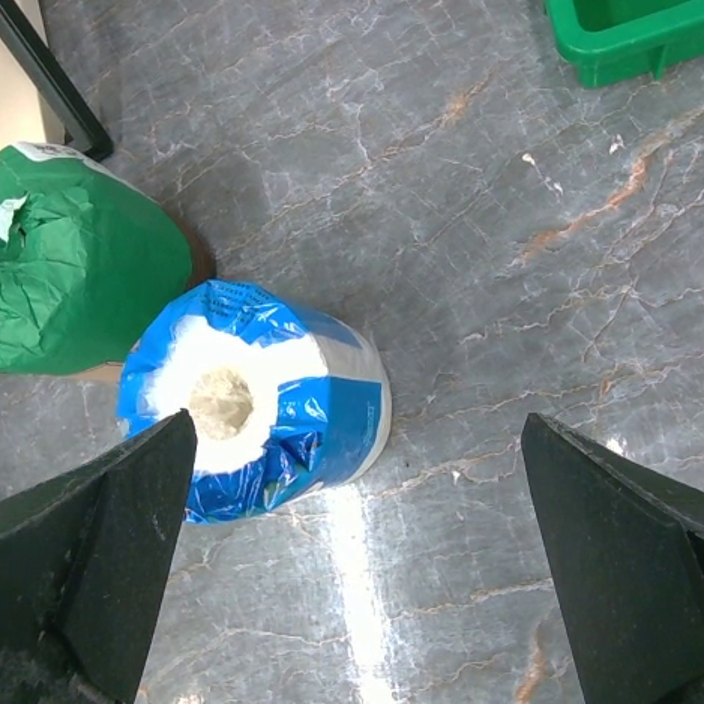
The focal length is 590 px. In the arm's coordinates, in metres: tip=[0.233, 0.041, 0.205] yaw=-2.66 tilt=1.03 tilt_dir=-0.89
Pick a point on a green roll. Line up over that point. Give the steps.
Green roll: pixel (59, 260)
Spot straight below the gripper: (472, 425)
Offset right in the picture ~ -0.179 m
Offset up in the picture ~ 0.081 m
Picture right, in the arm's axes = (cos(yaw), sin(yaw)) = (cos(-2.66), sin(-2.66)) = (-0.886, -0.463)
Picture up, in the arm's axes = (-sin(yaw), cos(yaw)) = (0.463, -0.886)
Move = offset right * picture right + offset up * picture up = -0.179 * (-0.886, -0.463) + 0.081 * (0.463, -0.886) = (0.196, 0.011) m
New position = tip + move = (0.233, 0.041) + (0.196, 0.011) = (0.429, 0.052) m
Length of the move = sqrt(0.196**2 + 0.011**2) = 0.196 m
Already lined up (within 0.02 m)? 0.196 >= 0.02, so no
